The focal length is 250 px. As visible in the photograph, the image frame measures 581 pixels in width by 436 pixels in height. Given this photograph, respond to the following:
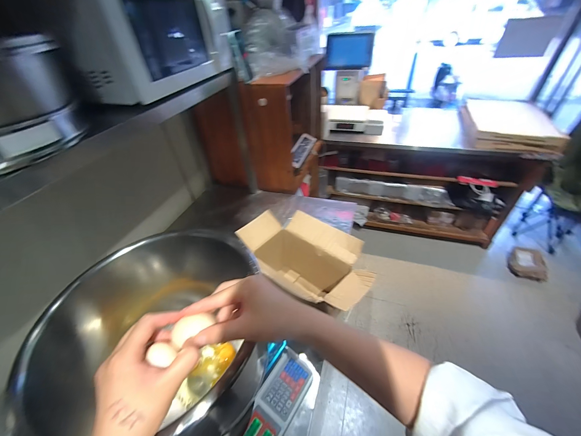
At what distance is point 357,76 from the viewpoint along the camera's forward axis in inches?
61.93

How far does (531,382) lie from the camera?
1.158m

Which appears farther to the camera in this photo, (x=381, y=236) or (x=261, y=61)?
(x=381, y=236)

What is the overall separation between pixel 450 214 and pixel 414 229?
0.790 feet

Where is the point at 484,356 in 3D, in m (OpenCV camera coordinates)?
(1.008, 0.719, 1.282)

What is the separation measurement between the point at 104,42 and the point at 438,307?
180.5cm

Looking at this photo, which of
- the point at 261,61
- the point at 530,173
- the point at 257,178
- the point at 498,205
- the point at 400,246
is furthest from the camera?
the point at 400,246

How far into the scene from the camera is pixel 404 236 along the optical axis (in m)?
1.843

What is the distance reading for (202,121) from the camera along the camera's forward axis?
106.3 cm

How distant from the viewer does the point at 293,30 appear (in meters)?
1.137

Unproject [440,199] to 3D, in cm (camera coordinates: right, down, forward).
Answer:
(95.9, -11.7, 158.2)

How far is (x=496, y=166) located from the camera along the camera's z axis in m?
1.361

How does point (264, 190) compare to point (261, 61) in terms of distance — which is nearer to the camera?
point (261, 61)

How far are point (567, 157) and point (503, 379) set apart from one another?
137.3 cm

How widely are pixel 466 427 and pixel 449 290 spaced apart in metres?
1.443

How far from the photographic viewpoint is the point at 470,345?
1331 mm

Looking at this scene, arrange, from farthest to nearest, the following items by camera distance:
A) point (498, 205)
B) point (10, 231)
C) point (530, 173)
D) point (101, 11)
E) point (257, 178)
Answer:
point (498, 205)
point (530, 173)
point (257, 178)
point (10, 231)
point (101, 11)

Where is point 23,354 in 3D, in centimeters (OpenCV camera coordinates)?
(-36.9, 18.8, 34.2)

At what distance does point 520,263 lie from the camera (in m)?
1.499

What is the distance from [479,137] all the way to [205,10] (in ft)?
4.540

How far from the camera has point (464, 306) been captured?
1.390 m

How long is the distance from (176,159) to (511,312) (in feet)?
6.403
